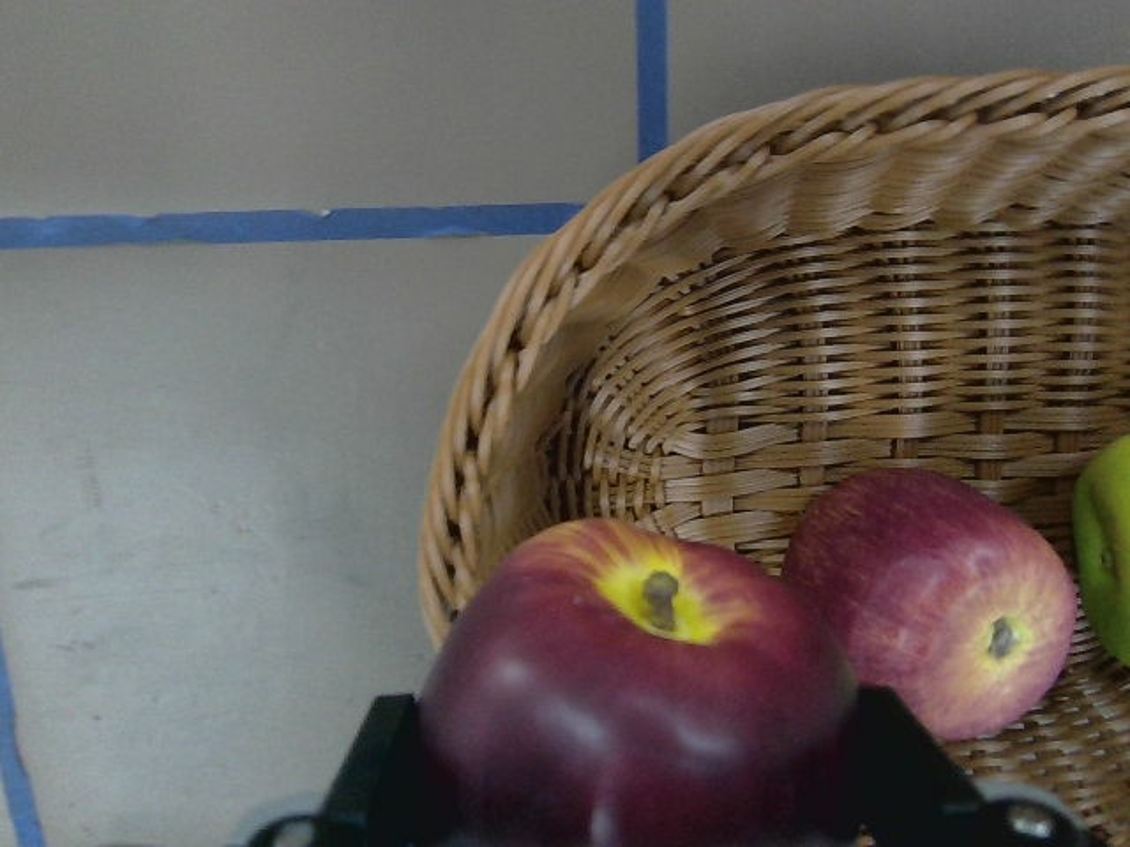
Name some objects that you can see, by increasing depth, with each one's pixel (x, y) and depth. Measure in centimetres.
- blue tape: [654, 27], 26.0 cm
- blue tape: [255, 226], 26.3 cm
- wicker basket: [786, 300], 27.7 cm
- blue tape: [22, 807], 30.2 cm

